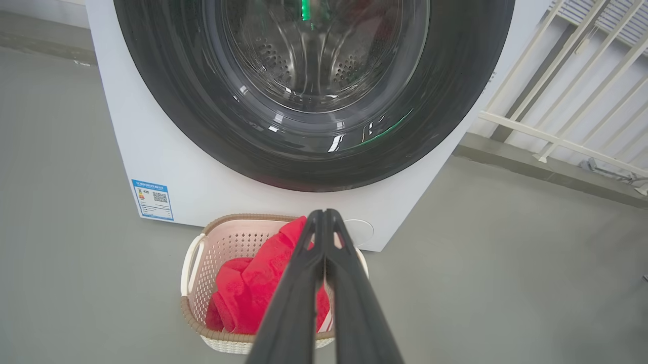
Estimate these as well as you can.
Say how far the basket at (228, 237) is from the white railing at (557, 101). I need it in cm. My estimate is 167 centimeters.
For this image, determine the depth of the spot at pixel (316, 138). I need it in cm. Approximately 43 centimeters.
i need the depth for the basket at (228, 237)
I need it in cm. Roughly 47 centimeters.
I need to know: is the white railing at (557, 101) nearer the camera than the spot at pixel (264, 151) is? no
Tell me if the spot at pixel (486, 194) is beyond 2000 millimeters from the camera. no
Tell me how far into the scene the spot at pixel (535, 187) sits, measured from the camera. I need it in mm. 1294 millimeters or so.
